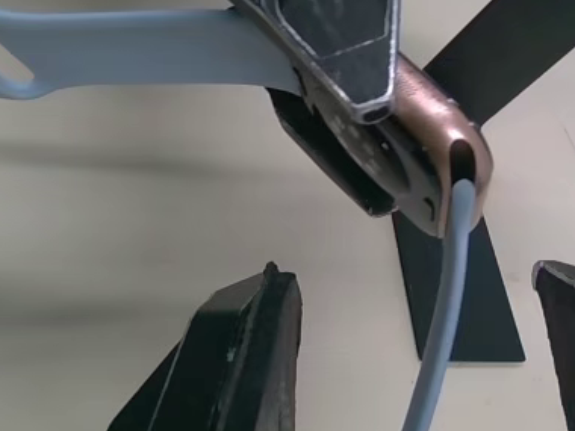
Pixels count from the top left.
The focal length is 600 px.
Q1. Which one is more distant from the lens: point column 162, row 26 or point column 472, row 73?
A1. Point column 472, row 73 is the more distant one.

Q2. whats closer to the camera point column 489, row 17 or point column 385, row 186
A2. Going with point column 385, row 186.

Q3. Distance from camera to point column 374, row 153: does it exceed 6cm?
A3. Yes

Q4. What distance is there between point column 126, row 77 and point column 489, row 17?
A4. Somewhere around 16.5cm.

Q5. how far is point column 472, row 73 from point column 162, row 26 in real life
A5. That's roughly 18.7cm.

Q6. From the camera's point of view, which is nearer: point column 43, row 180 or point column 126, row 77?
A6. Should be point column 126, row 77.

